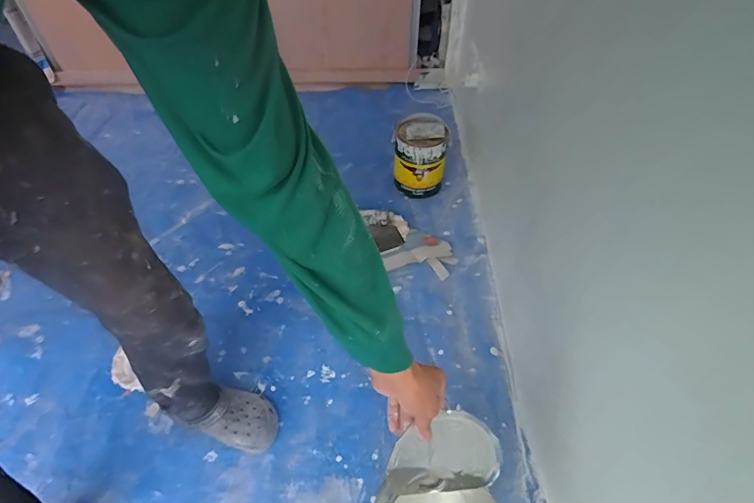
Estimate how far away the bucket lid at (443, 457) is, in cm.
55.5
